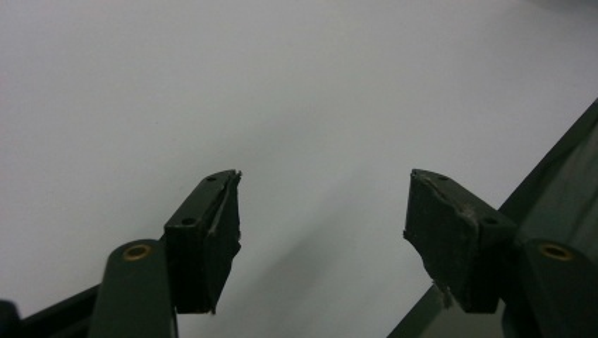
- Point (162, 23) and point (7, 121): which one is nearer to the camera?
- point (7, 121)
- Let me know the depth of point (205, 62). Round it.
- about 20cm
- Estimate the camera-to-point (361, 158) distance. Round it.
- about 17cm
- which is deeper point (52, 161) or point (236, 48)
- point (236, 48)
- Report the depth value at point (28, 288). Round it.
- about 14cm
